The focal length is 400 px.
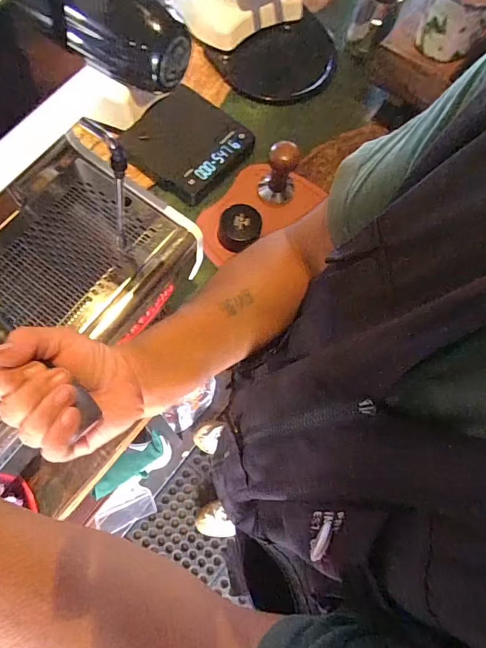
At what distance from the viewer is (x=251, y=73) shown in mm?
768

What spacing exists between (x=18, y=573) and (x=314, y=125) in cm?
77.3

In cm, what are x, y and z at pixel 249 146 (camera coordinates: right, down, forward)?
(0.4, -28.0, 67.0)

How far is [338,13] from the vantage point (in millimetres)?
832

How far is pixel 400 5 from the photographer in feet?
2.44

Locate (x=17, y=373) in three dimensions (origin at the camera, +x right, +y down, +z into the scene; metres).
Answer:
(-0.162, 0.036, 0.268)

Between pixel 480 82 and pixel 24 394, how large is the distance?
1.121 ft

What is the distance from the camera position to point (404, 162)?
0.30 meters

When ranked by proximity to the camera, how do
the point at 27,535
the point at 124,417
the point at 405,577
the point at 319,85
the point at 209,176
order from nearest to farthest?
the point at 27,535 < the point at 405,577 < the point at 124,417 < the point at 209,176 < the point at 319,85

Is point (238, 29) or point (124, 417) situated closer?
point (124, 417)

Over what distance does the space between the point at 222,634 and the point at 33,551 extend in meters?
0.11

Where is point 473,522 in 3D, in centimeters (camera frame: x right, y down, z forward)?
(10.1, 9.0, 18.7)

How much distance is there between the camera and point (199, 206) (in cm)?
65.3

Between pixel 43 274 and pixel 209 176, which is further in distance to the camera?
pixel 209 176

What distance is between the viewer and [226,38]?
0.76 m

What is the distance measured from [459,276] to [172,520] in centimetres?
127.9

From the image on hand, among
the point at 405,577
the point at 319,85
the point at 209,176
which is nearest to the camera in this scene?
the point at 405,577

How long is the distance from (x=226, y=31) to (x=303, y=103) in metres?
0.19

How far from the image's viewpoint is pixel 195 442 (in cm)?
133.2

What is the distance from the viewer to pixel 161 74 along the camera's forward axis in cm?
22.1

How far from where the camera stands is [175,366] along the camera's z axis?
0.35 meters

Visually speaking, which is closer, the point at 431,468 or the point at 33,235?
the point at 431,468

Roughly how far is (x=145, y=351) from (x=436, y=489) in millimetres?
229
